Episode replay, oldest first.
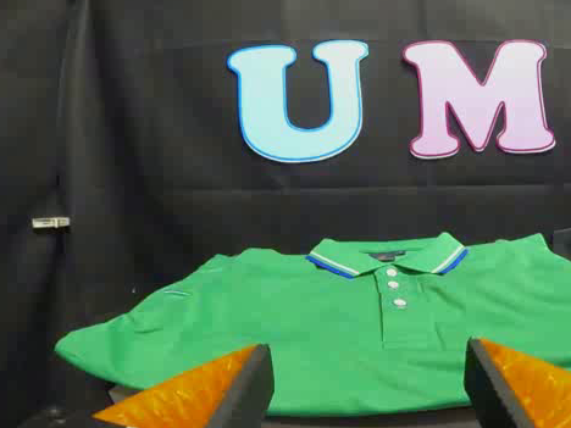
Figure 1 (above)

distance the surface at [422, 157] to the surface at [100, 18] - 38 in.
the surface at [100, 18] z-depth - 34 in.
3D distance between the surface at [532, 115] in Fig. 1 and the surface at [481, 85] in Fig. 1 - 6 in.
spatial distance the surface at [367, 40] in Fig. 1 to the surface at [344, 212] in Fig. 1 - 18 in.
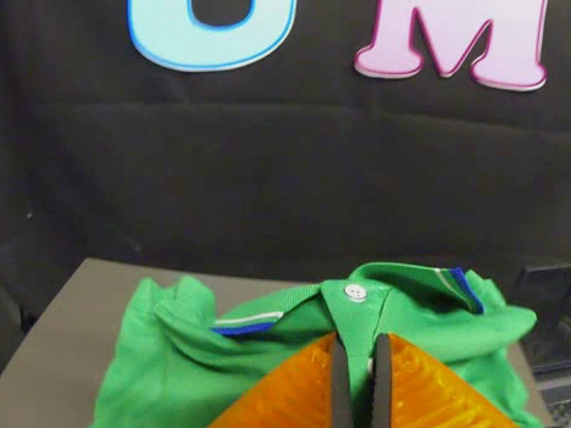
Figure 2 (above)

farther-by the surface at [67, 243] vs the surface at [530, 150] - 7 in.
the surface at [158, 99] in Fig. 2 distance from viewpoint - 24 in.
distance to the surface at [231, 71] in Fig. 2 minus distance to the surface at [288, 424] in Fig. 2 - 20 in.
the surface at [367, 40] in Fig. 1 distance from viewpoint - 31 in.
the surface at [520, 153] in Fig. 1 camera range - 31 in.
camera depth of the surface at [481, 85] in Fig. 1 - 30 in.
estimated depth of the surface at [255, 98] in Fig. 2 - 25 in.
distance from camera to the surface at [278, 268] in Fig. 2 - 33 in.
